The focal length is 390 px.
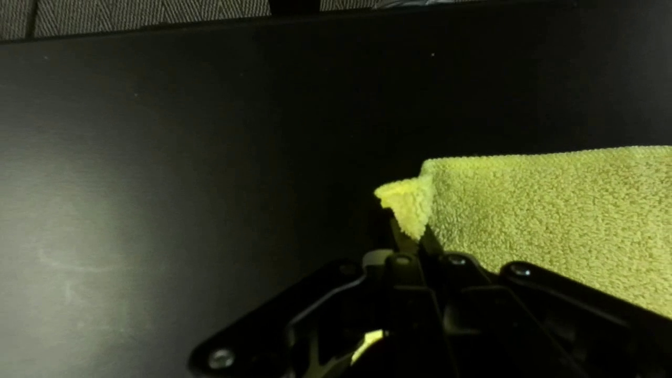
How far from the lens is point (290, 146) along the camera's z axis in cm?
17.3

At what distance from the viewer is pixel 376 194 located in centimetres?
17.8

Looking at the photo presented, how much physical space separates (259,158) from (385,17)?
84 mm

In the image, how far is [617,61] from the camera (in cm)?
18.2

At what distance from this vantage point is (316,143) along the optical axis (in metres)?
0.174

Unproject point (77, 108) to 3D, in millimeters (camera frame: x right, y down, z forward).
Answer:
(-110, -35, 164)

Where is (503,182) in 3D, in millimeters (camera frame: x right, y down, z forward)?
(72, -4, 168)

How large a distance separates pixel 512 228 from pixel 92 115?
0.187 meters

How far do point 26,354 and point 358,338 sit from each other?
15.8cm

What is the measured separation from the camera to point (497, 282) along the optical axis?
0.403 feet

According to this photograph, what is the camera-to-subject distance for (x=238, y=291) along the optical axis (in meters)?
0.179

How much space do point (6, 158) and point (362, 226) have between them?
156mm

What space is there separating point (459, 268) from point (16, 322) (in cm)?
19.1

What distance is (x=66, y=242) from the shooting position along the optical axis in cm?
17.0

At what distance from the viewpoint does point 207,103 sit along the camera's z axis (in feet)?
0.551

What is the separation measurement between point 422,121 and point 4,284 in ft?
0.655

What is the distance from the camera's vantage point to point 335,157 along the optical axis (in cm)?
17.6

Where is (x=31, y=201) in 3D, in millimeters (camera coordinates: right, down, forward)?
(-132, 5, 166)
